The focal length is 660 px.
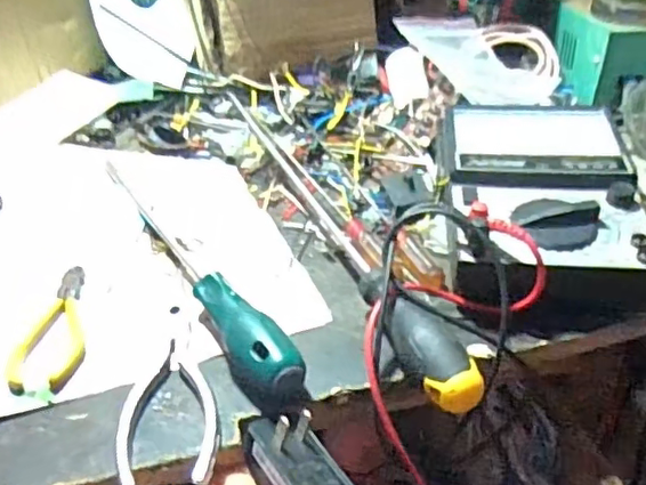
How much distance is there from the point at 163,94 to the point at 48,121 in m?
0.110

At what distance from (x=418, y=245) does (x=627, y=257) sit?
11.6 cm

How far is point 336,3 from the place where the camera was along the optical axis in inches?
23.61

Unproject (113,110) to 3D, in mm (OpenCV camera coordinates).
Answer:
(-187, -118, 591)

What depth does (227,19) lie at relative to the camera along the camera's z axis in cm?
57.8

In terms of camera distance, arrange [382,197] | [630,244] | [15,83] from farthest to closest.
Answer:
1. [15,83]
2. [382,197]
3. [630,244]

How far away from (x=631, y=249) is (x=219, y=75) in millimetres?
391

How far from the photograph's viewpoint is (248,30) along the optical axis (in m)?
0.578

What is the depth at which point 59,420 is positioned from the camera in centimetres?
32.1

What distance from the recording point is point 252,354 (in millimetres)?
322

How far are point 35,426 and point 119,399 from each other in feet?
0.135

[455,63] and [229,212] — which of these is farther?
[455,63]

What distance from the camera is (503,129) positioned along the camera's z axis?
0.452m

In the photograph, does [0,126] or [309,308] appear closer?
[309,308]

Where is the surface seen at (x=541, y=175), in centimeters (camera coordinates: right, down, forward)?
(13.3, -4.1, 41.0)

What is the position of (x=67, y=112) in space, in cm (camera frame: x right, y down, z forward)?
(-22.1, -11.2, 57.2)

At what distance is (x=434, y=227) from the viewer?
427 millimetres

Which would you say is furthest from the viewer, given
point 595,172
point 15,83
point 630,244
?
point 15,83

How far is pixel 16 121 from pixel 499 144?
1.312ft

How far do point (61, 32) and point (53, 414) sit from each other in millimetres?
402

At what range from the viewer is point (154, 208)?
0.470m

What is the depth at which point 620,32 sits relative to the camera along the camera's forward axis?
20.25 inches
